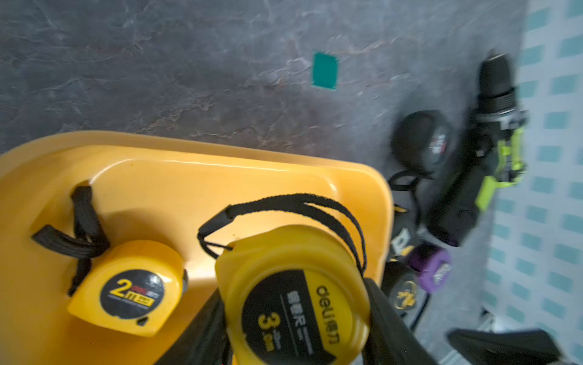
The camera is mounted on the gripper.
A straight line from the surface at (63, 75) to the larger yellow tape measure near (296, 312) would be 0.18 m long.
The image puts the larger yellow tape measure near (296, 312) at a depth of 0.06 m.
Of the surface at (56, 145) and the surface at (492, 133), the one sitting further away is the surface at (492, 133).
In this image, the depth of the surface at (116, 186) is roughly 0.14 m.
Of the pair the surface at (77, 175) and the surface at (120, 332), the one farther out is the surface at (120, 332).
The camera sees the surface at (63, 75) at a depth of 0.13 m.
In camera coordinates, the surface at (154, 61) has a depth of 0.14 m.
